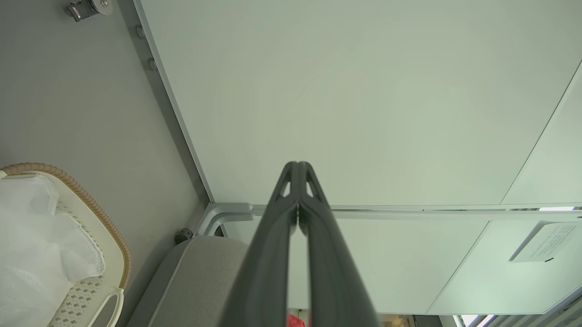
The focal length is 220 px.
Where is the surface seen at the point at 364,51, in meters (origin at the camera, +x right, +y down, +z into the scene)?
(0.181, -0.262, 0.552)

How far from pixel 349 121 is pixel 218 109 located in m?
0.40

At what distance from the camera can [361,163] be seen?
0.76 m

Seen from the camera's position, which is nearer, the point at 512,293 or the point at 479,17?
the point at 479,17

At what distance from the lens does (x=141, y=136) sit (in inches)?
25.19

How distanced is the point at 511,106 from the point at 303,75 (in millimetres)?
573

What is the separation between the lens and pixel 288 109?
666mm

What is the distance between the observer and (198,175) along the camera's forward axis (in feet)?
3.14

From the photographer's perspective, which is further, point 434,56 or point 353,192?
point 353,192

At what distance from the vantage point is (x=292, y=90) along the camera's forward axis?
0.63 meters

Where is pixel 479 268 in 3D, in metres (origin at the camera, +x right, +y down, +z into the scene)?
(0.900, 0.542, 1.031)

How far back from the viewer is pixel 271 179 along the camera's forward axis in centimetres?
83.5

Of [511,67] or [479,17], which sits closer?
[479,17]

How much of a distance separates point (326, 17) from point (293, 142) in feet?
1.19

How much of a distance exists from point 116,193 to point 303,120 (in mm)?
542

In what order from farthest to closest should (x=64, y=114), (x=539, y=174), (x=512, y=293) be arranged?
(x=512, y=293), (x=539, y=174), (x=64, y=114)

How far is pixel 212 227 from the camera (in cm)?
93.5

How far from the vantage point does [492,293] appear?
117.9 cm

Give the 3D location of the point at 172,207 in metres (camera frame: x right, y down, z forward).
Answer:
(-0.423, 0.182, 0.775)

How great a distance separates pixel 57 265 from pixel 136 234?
9.79 inches

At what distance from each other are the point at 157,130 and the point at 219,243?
41.1 cm

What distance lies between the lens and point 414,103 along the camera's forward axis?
0.61 metres

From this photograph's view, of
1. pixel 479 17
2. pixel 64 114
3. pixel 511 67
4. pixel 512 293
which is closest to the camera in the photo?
pixel 64 114
